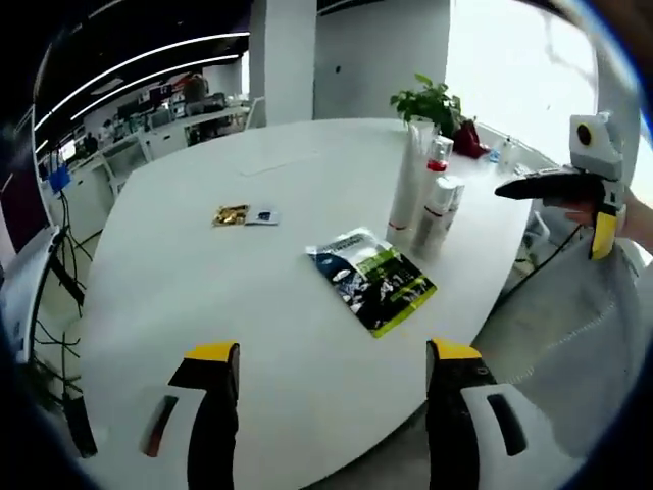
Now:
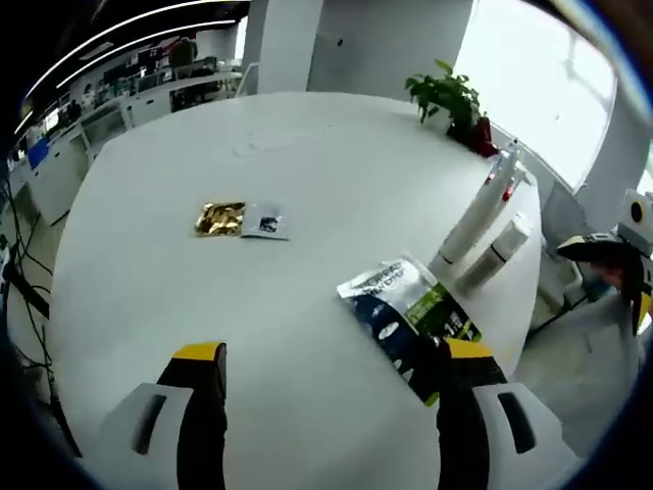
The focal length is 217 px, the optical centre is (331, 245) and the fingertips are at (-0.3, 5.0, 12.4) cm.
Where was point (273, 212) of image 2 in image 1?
[268, 209]
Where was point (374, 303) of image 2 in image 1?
[331, 256]
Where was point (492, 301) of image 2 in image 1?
[452, 264]
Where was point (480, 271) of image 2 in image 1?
[422, 230]
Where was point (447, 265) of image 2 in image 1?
[398, 232]
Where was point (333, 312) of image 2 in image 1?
[299, 265]
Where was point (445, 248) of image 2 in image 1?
[391, 217]
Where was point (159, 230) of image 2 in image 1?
[185, 225]
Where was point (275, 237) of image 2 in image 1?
[268, 223]
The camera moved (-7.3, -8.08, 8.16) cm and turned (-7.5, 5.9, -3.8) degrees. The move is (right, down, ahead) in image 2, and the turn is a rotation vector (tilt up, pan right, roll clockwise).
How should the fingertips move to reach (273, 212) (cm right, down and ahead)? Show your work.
In image 1: (268, 209)
Lens distortion: small
Corrected for the turn = (268, 209) rotated by (7.5, -5.9, 3.8) degrees = (244, 172)
Parallax in y = 172 − 212 = -40 px
Pixels from centre = 172 − 245 = -73 px
Depth = (focal length × move down − pixels from centre × move ahead) ÷ parallax = (217 × (-8.08) − (-73) × 8.16) ÷ (-40) = (-1753.36 − (-595.68)) ÷ (-40) = -1157.68 ÷ (-40) = 28.9 cm
Right of the camera ≈ -8.0 cm
Down from the camera ≈ -4.4 cm
From the fingertips = (right, down, depth) − fingertips = (-8.0, -4.4, 28.9) − (-0.3, 5.0, 12.4) = (-7.7, -9.4, 16.5) cm
If I closed now, would that point be between the fingertips? no
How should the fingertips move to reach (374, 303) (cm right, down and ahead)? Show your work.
In image 1: (331, 256)
Lens distortion: small
Corrected for the turn = (331, 256) rotated by (7.5, -5.9, 3.8) degrees = (309, 227)
Parallax in y = 227 − 303 = -76 px
Pixels from centre = 227 − 245 = -18 px
Depth = (focal length × move down − pixels from centre × move ahead) ÷ parallax = (217 × (-8.08) − (-18) × 8.16) ÷ (-76) = (-1753.36 − (-146.88)) ÷ (-76) = -1606.48 ÷ (-76) = 21.1 cm
Right of the camera ≈ 4.4 cm
Down from the camera ≈ 5.9 cm
From the fingertips = (right, down, depth) − fingertips = (4.4, 5.9, 21.1) − (-0.3, 5.0, 12.4) = (4.7, 0.9, 8.7) cm
If I closed now, would that point be between the fingertips? no
